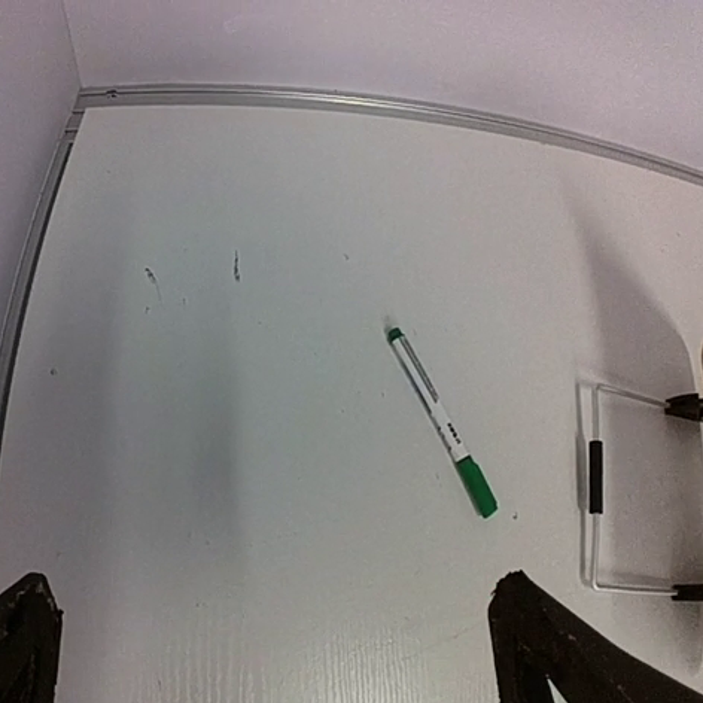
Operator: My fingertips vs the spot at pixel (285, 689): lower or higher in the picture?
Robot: Higher
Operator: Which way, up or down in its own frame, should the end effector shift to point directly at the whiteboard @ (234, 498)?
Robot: Down
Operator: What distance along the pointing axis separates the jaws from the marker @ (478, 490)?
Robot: 172mm
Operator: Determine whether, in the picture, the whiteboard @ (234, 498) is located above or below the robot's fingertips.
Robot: Above
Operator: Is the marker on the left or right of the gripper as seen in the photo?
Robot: Right
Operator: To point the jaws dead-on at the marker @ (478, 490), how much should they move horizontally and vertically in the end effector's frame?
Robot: 128mm to the right, 126mm down
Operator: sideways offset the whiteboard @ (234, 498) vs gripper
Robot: 28mm to the left
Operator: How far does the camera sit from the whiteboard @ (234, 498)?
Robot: 297mm
